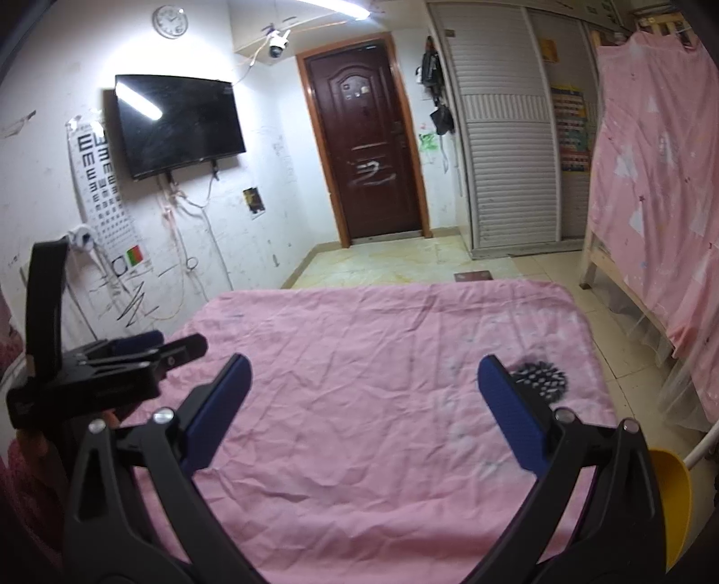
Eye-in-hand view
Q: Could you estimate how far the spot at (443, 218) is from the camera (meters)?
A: 2.541 m.
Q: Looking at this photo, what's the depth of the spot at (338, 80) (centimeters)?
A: 211.1 cm.
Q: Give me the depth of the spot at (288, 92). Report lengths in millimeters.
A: 2123 mm.
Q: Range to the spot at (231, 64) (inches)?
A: 56.0 in.
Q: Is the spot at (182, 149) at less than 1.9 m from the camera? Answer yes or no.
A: Yes.
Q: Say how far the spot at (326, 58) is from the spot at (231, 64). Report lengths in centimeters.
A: 98.9 cm.
